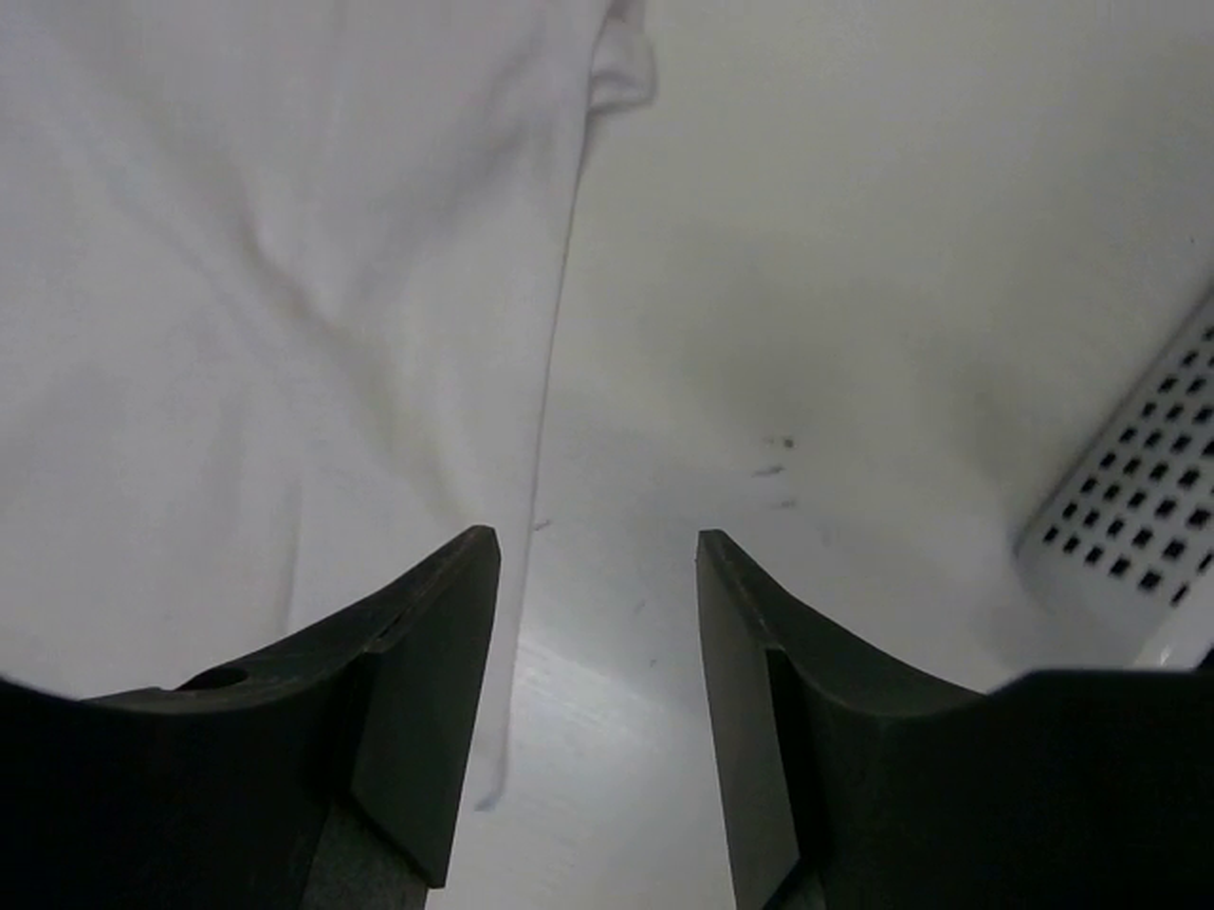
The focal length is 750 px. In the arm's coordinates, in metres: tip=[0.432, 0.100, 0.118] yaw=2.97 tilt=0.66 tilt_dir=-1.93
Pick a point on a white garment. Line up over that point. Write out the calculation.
White garment: at (285, 213)
Where the gripper would land: (566, 439)
Offset right in the image ≈ -0.082 m
Offset up in the image ≈ 0.071 m
Image right, in the arm's axes = (cos(yaw), sin(yaw)) = (cos(2.97), sin(2.97)) = (-0.985, 0.171)
Image up, in the arm's axes = (-sin(yaw), cos(yaw)) = (-0.171, -0.985)
Move = offset right × image right + offset up × image up = -0.082 × (-0.985, 0.171) + 0.071 × (-0.171, -0.985) = (0.069, -0.084) m
Goal = tip + move = (0.432, 0.100) + (0.069, -0.084) = (0.501, 0.016) m
Length of the move = √(0.069² + (-0.084)²) = 0.109 m
Lined up before the move (within 0.02 m)? 0.109 ≥ 0.02, so no
